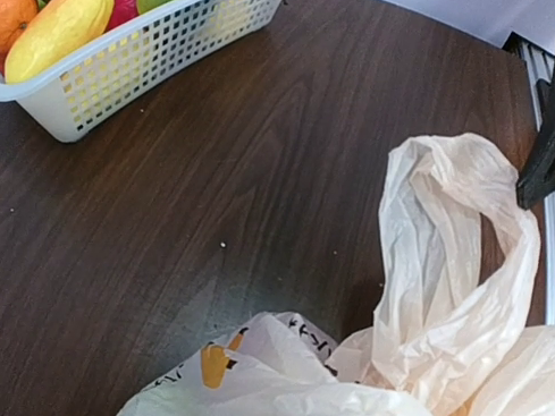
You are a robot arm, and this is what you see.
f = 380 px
Q: For this image, determine the depth of point (484, 358).
A: 11.3 centimeters
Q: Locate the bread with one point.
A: No bread visible
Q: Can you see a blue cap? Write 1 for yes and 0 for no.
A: 0
Q: Looking at this photo, what's the depth of point (277, 146)?
A: 32.6 centimeters
Q: Locate a long loop handle with one point.
A: (455, 243)
